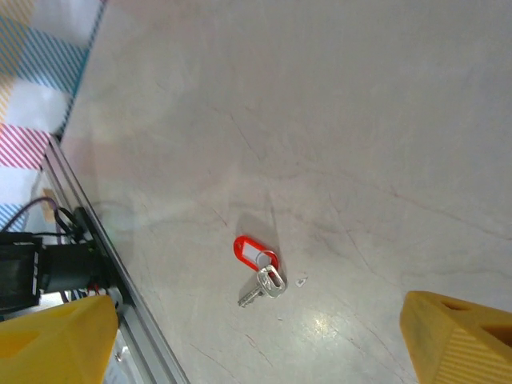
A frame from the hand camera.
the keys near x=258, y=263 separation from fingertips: 16.7 cm
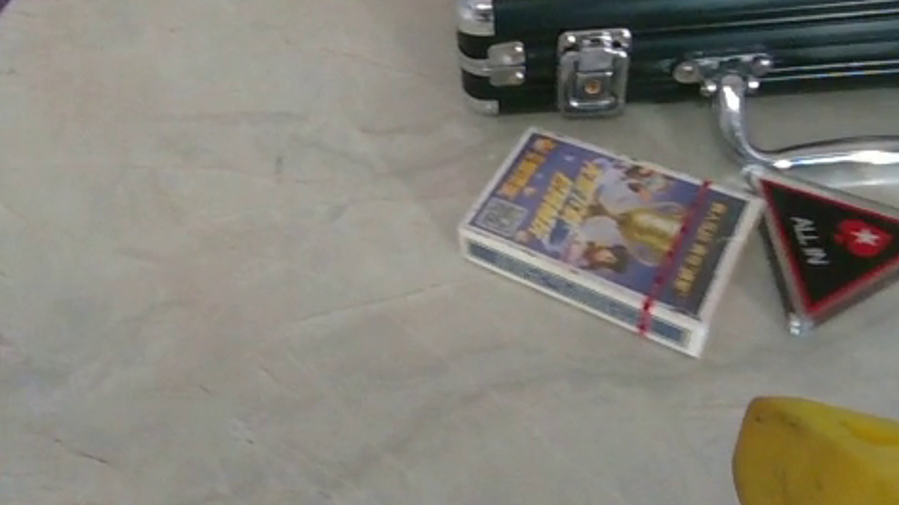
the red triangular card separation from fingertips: 23.1 cm
